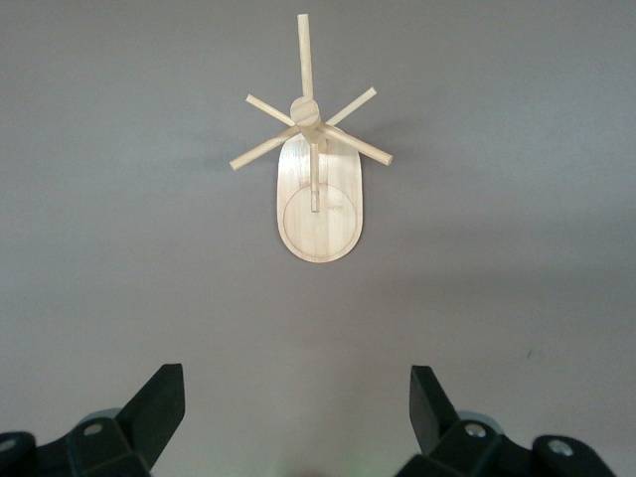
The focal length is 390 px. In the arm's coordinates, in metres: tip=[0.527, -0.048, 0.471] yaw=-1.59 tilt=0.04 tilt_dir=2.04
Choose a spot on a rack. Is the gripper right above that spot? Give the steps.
Rack: at (318, 199)
Spot straight below the gripper: (326, 249)
Error right in the picture ≈ -0.003 m
Error up in the picture ≈ 0.081 m
Picture right, in the arm's axes = (cos(yaw), sin(yaw)) = (cos(-1.59), sin(-1.59)) = (-0.019, -1.000)
Picture up, in the arm's axes = (-sin(yaw), cos(yaw)) = (1.000, -0.019)
Move = error right · picture right + error up · picture up = -0.003 · (-0.019, -1.000) + 0.081 · (1.000, -0.019) = (0.081, 0.001) m
Target = tip + move = (0.527, -0.048) + (0.081, 0.001) = (0.608, -0.047) m
Length of the move = √(0.081² + 0.001²) = 0.081 m
Lined up (within 0.02 m)? 0.081 ≥ 0.02, so no
